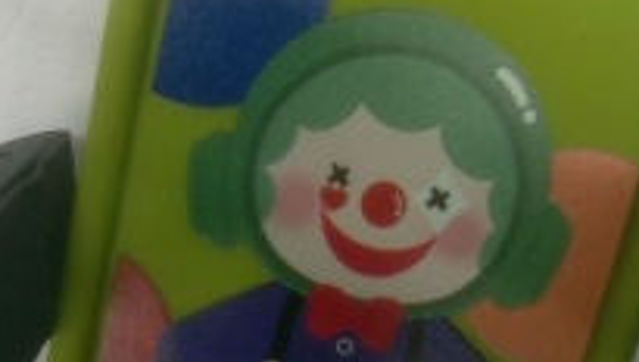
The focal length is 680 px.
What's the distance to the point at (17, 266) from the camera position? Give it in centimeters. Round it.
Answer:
7 cm
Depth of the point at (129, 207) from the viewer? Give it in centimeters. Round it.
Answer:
8 cm
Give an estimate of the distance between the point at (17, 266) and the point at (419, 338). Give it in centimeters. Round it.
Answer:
5 cm
